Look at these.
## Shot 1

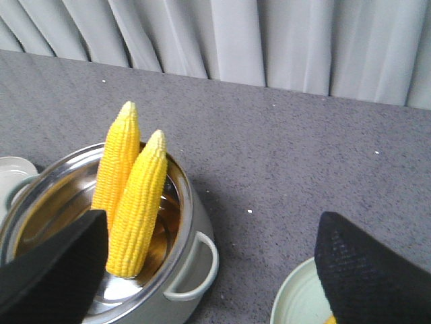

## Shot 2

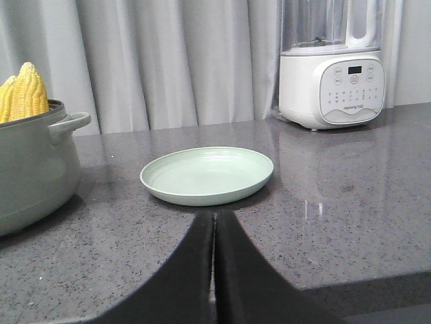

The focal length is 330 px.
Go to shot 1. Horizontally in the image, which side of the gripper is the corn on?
left
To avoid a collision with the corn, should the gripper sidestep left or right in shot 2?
right
